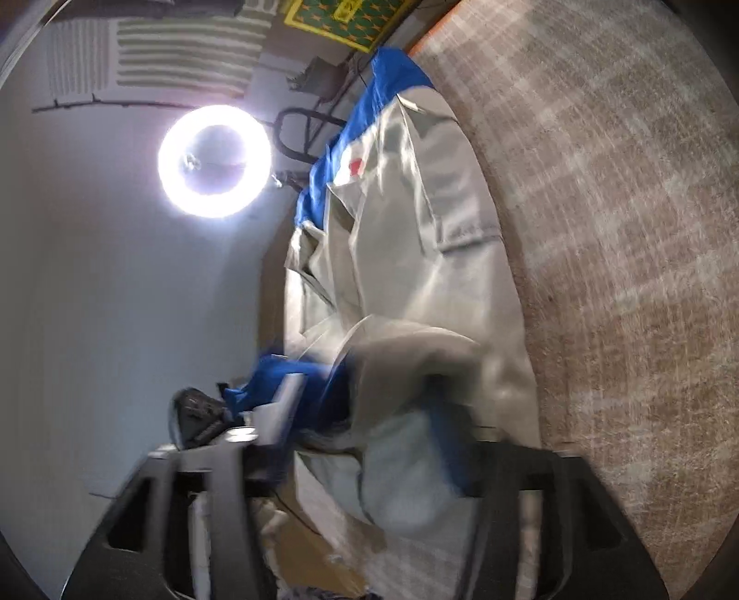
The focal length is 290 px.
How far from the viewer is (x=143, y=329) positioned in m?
1.936

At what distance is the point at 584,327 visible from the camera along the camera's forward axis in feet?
0.336

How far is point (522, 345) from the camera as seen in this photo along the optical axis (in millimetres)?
130

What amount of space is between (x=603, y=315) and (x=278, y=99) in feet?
3.973

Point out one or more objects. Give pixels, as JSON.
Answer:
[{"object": "blanket", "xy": [623, 230]}, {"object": "ring light", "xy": [214, 159]}]

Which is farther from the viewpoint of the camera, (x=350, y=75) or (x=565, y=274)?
(x=350, y=75)

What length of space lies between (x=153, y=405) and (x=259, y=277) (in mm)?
1625

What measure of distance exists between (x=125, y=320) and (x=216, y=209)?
2.169m

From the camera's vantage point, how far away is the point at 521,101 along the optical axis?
0.130 metres

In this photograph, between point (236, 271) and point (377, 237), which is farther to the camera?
point (236, 271)

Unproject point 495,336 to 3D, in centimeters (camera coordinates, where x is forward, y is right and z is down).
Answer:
(13.0, 6.4, 1.5)

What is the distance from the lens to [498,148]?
0.502 ft

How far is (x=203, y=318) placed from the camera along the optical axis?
229.6 centimetres

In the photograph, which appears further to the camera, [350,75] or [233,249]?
[233,249]

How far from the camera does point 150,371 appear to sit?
193.9 cm

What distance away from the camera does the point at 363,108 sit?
0.307 meters

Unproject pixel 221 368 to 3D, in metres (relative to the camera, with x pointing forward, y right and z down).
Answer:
(2.358, -1.346, 0.578)

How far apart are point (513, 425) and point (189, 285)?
2.700 m
